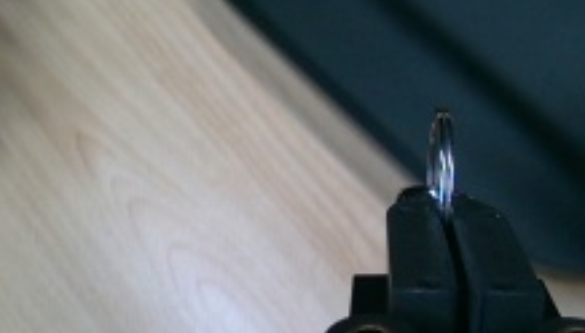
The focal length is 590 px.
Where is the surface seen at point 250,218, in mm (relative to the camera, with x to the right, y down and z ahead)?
(-17, 23, 255)

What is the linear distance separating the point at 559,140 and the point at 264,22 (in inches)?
5.63

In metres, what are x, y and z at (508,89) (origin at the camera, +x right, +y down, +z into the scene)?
(0.089, -0.032, 0.233)

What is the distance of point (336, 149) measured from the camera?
25.2cm

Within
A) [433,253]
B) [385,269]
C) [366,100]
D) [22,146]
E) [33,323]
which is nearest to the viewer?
[433,253]

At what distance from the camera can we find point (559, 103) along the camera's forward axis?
8.85 inches

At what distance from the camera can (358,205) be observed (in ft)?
0.791

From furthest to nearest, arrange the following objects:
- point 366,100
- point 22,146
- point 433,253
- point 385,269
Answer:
1. point 22,146
2. point 366,100
3. point 385,269
4. point 433,253

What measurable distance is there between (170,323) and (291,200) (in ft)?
0.238

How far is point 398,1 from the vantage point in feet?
0.855

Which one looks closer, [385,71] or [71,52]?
[385,71]

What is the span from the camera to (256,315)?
241mm

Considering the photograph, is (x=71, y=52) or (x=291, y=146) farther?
(x=71, y=52)

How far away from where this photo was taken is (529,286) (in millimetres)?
72

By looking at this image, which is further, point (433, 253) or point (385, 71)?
point (385, 71)

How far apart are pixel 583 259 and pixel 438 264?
0.513 feet

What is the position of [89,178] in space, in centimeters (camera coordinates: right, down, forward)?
(-9.1, 0.6, 28.7)

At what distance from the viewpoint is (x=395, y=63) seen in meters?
0.253

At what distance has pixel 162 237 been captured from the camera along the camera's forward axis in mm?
266

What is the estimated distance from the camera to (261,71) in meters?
0.275

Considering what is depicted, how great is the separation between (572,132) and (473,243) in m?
0.161

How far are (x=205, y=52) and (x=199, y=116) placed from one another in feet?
0.104
